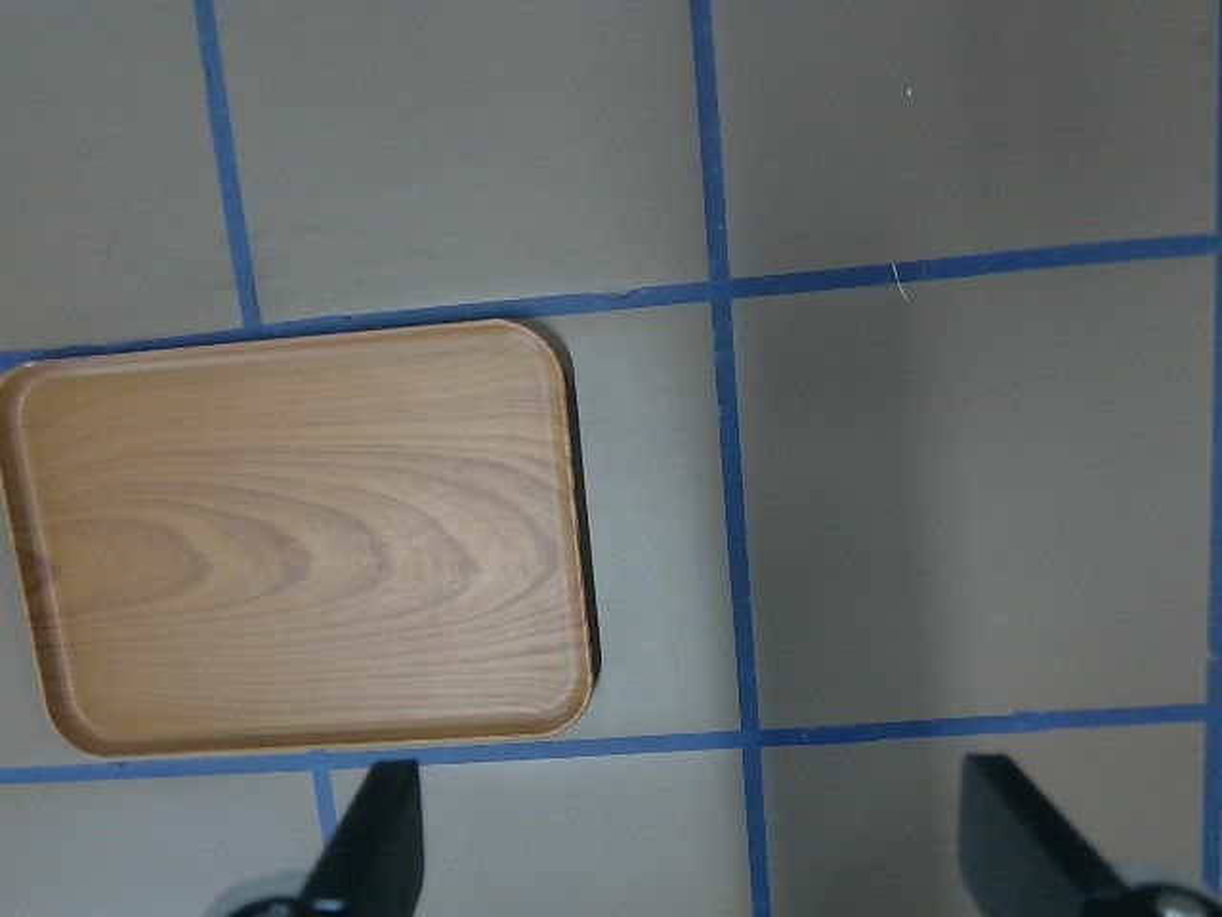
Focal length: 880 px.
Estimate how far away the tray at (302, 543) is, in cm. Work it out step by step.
Physical size ≈ 31.3 cm
Edge pixels: (21, 571), (578, 522)
Size in pixels = √((578 - 21)² + (571 - 522)²) = 559 px
Depth = focal length · physical size / size in pixels = 880 · 31.3 / 559 = 49.3 cm
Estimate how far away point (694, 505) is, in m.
0.462
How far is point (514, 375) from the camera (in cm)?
45.4
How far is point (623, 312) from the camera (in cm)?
44.8
